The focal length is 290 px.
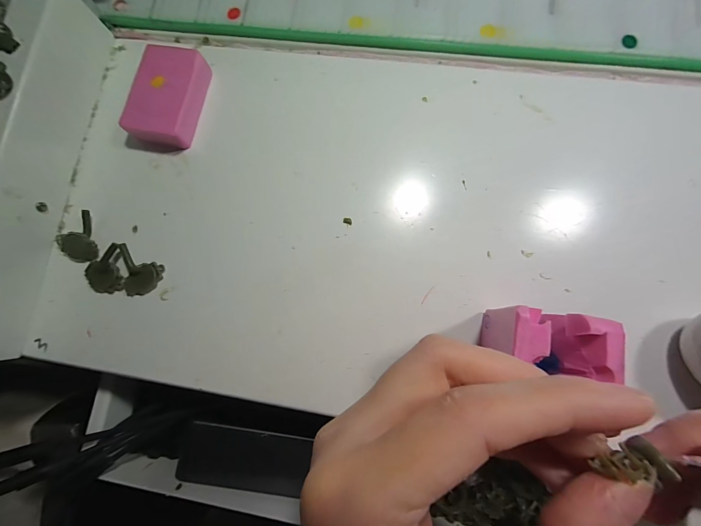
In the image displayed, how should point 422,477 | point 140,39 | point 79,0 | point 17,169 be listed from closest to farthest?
point 422,477 < point 17,169 < point 79,0 < point 140,39

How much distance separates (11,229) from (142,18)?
0.614 ft

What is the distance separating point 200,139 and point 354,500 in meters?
0.243

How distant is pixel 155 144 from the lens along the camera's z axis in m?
0.217

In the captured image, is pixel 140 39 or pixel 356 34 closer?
pixel 356 34

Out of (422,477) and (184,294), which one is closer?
(422,477)

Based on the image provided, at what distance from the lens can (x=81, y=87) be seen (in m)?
0.222

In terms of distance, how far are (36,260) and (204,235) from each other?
114mm

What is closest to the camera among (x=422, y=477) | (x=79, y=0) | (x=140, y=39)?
(x=422, y=477)

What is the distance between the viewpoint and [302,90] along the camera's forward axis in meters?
0.230

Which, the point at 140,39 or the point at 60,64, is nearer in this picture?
the point at 60,64

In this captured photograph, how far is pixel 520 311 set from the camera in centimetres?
12.0

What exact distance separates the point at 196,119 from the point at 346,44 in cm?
12.6

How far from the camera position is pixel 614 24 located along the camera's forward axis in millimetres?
204

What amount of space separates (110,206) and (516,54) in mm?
314

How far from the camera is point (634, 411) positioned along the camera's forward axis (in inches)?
2.66

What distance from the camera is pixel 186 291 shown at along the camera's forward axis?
0.210 metres

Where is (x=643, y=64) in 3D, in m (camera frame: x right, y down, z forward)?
(0.204, -0.138, 0.205)

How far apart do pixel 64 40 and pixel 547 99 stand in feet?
1.129

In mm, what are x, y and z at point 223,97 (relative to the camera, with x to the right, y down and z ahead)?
(-96, -125, 222)

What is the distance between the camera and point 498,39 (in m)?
0.209

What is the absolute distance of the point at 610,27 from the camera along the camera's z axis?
0.671ft

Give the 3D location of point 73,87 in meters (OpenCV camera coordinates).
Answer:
(-0.204, -0.129, 0.216)
